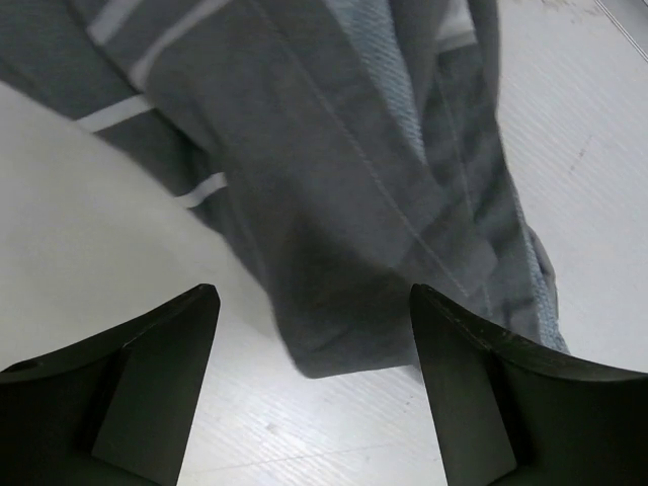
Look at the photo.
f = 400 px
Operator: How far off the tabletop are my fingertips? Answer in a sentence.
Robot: The tips are 6.1 cm up.
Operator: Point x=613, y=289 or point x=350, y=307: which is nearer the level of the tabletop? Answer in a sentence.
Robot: It's point x=613, y=289.
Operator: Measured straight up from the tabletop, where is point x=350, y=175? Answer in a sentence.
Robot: It's 6.0 cm up.
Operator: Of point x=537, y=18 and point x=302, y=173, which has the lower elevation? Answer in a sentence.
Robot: It's point x=537, y=18.
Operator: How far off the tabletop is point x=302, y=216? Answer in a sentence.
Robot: Its height is 5.6 cm.
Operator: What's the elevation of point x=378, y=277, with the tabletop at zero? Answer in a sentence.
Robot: Its height is 5.6 cm.
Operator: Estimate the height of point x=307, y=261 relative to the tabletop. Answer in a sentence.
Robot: Its height is 5.1 cm.
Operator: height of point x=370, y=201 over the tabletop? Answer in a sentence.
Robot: It's 6.0 cm up.
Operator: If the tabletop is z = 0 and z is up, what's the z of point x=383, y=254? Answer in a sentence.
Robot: It's 5.9 cm up.
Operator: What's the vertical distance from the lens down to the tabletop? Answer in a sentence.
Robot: The camera is at 20.5 cm.
